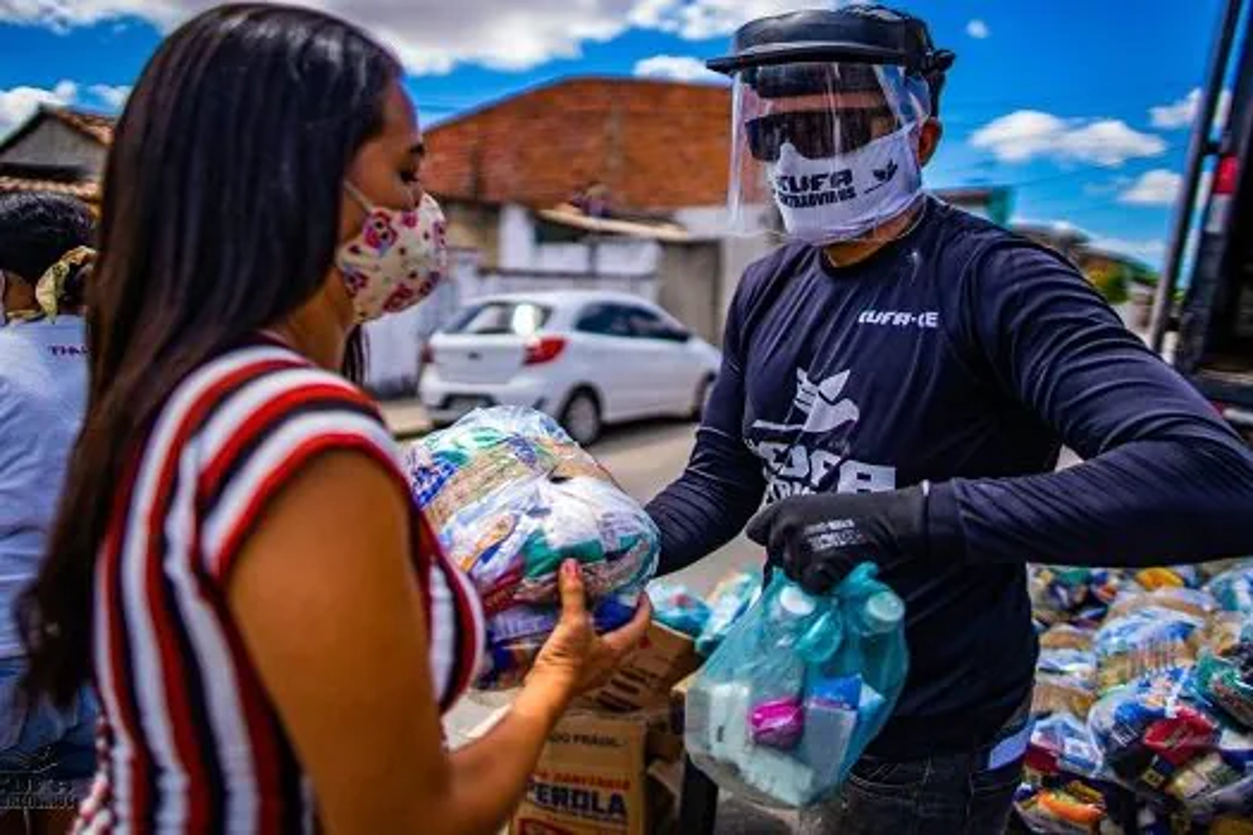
Q1. What is the true 3D distance from the black glove located at column 841, row 533 to the plastic bag of toiletries located at column 798, row 690? (in cm) Just the number.
A1. 18

Q2. What's the depth to the black glove located at column 841, row 533? (in cm) Just the number.
A2. 137

Q3. Distance from camera: which is greater, the clear plastic face shield located at column 826, row 149 or the plastic-wrapped food package located at column 531, row 528?
A3. clear plastic face shield

Q4. Find the real distance, not the image one, between the clear plastic face shield located at column 826, row 149 and the plastic-wrapped food package located at column 531, row 528. (in cm) Just the number.
A4. 61

Q5. Compute the depth of the spot at column 15, row 495 in camera coordinates. (in cm) Just the number.
A5. 186

Q6. How far is the plastic bag of toiletries located at column 798, row 690 from me, looking through this camera? (in cm) Just the number.
A6. 141

